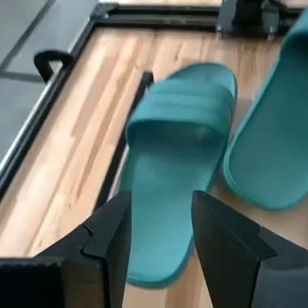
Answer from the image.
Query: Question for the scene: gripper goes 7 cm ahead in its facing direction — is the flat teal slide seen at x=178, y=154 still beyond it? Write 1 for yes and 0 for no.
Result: 1
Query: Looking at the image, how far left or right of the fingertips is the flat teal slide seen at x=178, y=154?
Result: right 2.6 cm
